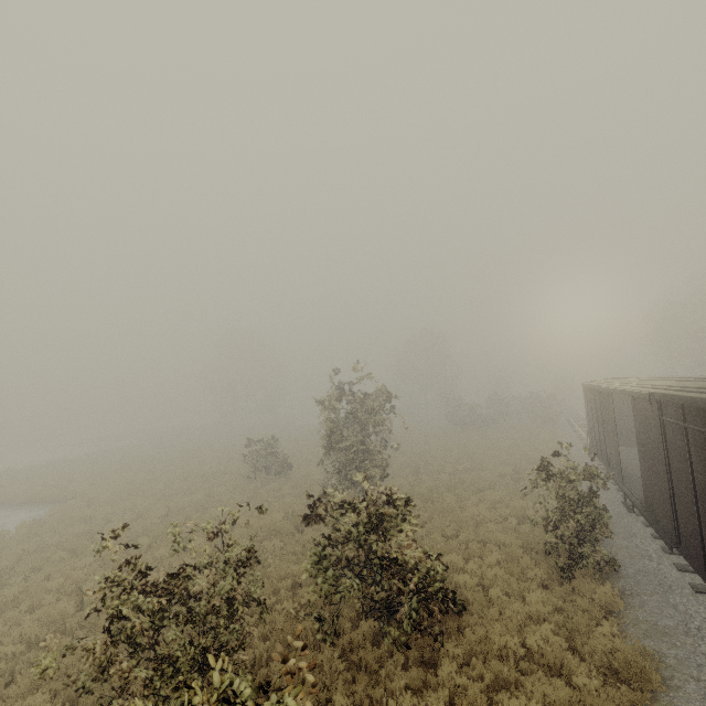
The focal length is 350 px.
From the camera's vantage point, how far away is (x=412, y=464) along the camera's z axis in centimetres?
2331

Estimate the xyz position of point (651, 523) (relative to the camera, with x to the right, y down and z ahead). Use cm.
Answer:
(798, 456, 944)

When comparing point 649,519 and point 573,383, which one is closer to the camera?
point 649,519

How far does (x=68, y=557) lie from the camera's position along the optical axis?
42.7ft

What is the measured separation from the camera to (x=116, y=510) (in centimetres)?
1855

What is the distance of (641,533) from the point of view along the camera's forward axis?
11641 millimetres

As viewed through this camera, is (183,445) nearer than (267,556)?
No

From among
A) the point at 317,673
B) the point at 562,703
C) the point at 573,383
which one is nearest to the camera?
the point at 562,703

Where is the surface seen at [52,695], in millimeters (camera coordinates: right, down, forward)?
(-5991, 6826, 7035)

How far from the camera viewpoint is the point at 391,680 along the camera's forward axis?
715 cm

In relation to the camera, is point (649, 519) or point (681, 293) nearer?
point (649, 519)

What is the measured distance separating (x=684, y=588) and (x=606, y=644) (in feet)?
9.67

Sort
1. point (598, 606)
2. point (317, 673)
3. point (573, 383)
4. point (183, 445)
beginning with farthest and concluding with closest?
point (573, 383), point (183, 445), point (598, 606), point (317, 673)

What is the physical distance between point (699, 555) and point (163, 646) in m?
10.0

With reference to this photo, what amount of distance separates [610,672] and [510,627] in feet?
6.12

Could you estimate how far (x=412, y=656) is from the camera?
755cm

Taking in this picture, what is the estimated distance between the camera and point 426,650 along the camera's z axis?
7750 millimetres

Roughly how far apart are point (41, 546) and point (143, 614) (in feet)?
45.9

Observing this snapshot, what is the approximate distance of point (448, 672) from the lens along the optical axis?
6.88 m
